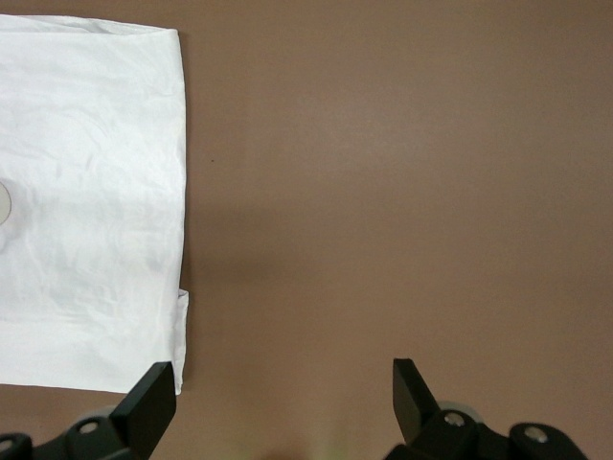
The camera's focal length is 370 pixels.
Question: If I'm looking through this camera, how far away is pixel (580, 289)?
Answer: Roughly 0.647 meters

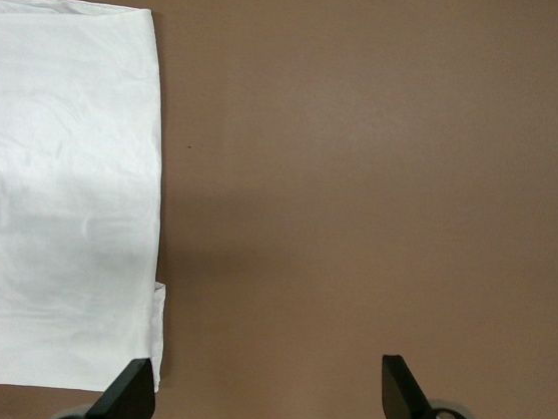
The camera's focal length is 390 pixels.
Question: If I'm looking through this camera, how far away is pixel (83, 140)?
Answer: Roughly 0.607 meters

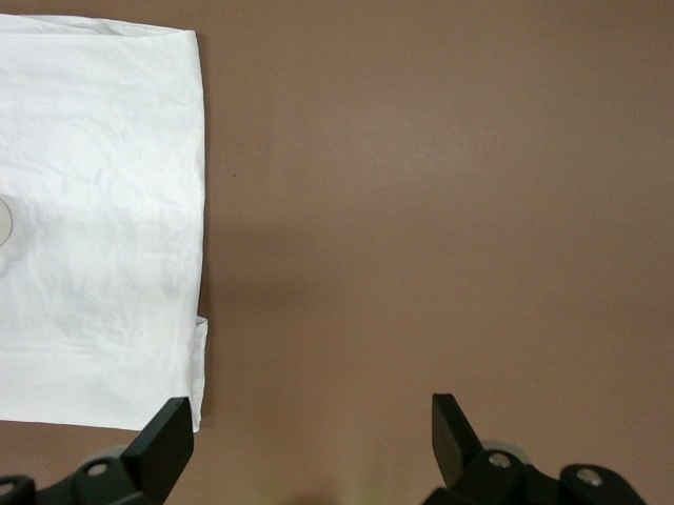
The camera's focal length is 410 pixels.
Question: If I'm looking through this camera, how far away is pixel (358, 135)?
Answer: Roughly 0.595 meters

